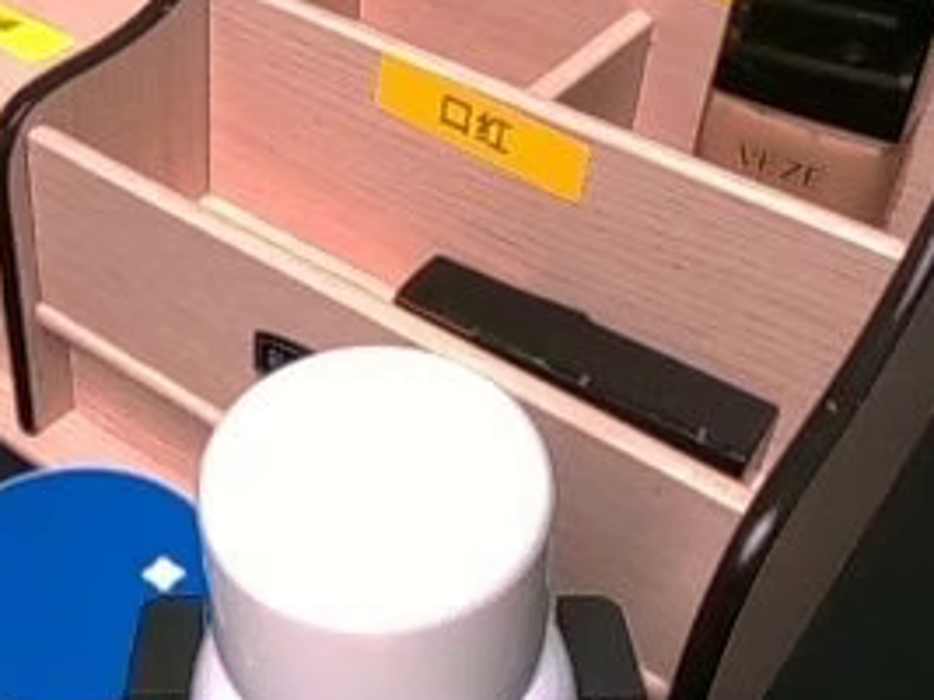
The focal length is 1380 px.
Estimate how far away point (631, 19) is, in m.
0.309
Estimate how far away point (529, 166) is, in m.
0.274
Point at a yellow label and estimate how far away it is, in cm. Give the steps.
Location: (484, 124)
Edge pixels: (380, 75), (586, 178)
Size in pixels = √((586 - 380)² + (178 - 75)²) = 230 px
Real size ≈ 4.9 cm
Depth = focal length × real size / size in pixels = 1380 × 4.9 / 230 = 29.4 cm
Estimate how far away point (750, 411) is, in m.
0.258
